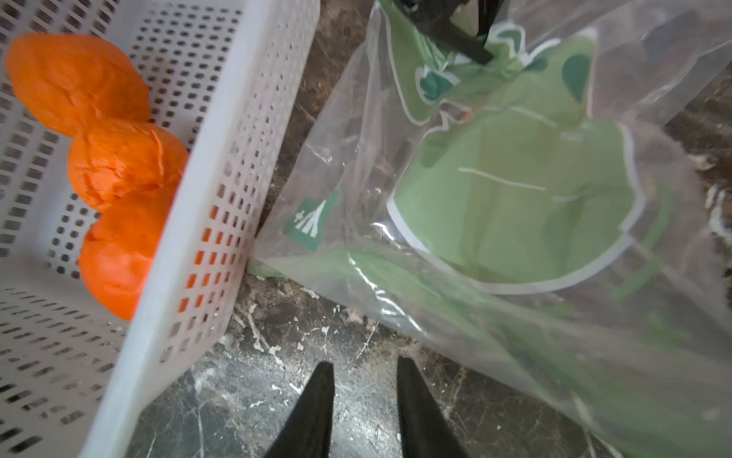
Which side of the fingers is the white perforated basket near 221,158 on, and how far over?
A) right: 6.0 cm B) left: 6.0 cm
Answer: B
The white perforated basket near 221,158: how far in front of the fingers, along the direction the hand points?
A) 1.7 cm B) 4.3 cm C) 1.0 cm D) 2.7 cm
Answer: B
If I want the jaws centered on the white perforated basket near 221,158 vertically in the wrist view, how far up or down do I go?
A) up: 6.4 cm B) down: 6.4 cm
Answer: A
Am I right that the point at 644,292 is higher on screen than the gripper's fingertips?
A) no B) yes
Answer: B
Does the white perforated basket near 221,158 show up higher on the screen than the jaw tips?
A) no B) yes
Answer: B
